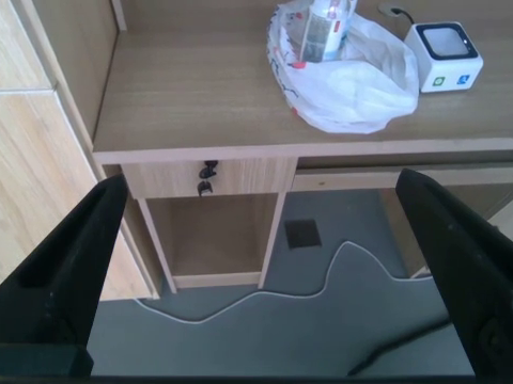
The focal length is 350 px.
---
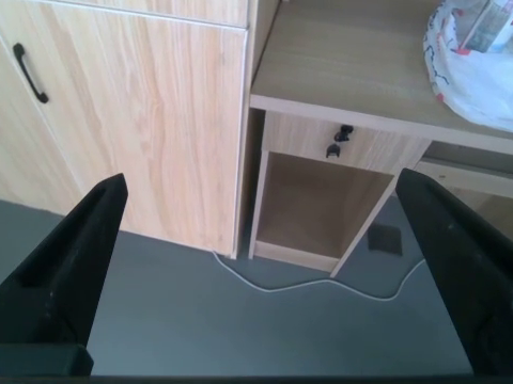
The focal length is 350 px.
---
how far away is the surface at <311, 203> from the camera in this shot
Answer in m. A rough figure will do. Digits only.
1.12
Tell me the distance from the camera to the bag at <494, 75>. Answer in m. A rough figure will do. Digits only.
0.53
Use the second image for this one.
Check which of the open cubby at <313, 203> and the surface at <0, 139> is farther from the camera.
open cubby at <313, 203>
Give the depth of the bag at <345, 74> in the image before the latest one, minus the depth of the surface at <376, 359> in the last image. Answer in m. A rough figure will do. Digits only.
-0.51
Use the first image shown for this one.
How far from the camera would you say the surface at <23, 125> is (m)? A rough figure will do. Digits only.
0.43
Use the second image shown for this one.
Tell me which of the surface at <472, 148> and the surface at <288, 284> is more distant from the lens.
surface at <288, 284>
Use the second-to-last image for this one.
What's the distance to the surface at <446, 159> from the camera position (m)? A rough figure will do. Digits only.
0.64
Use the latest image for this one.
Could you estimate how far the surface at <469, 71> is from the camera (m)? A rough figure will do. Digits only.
0.54
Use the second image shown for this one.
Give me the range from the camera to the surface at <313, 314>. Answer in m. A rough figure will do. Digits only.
1.04
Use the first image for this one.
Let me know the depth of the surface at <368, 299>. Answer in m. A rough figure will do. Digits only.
1.09
